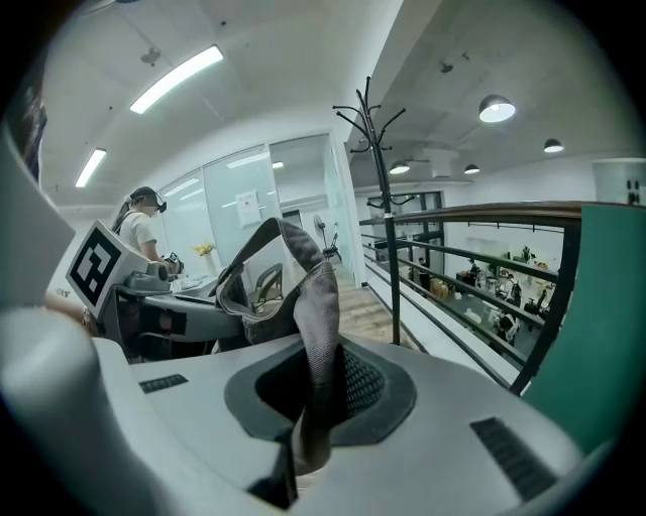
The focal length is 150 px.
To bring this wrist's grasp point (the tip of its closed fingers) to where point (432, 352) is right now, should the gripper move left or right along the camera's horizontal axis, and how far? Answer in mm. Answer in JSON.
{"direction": "right", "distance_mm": 730}

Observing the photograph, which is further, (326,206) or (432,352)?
(326,206)

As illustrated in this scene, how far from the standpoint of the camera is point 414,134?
314.5 cm

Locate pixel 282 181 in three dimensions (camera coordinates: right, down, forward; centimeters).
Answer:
(-123.9, -222.7, 414.0)

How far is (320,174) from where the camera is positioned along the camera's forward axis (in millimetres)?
4130

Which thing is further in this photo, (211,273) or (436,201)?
(436,201)

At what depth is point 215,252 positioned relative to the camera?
2.05 meters

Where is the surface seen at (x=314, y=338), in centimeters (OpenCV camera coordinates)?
(-0.6, 4.6, 8.1)

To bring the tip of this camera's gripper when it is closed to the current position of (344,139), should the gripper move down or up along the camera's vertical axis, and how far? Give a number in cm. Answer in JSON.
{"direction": "up", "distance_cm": 170.1}

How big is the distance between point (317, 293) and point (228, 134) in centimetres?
283.5

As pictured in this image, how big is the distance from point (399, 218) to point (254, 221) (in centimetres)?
181.4

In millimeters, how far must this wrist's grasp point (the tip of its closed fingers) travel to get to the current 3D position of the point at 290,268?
2107

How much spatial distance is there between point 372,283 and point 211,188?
9.078 feet

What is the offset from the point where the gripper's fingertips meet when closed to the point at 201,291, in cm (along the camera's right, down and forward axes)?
(-95.0, 21.7, 87.9)

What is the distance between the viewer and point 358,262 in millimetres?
2174

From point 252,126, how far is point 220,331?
270.2 cm

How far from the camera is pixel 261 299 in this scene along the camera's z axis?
147.4cm

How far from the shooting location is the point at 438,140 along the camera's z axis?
129.37 inches

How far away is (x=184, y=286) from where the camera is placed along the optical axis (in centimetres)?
96.5

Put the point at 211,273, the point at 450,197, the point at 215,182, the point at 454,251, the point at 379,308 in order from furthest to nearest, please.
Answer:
the point at 450,197, the point at 215,182, the point at 379,308, the point at 211,273, the point at 454,251

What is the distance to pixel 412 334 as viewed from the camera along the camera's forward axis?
3.363ft

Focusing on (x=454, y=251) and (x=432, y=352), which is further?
(x=432, y=352)

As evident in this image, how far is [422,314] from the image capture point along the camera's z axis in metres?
1.19

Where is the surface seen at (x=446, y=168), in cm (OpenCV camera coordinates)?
(358.2, -259.5, 337.0)

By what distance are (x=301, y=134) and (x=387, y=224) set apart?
197.6 cm

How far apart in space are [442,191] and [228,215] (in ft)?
22.73

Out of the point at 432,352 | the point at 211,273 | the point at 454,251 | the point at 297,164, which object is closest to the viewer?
the point at 454,251
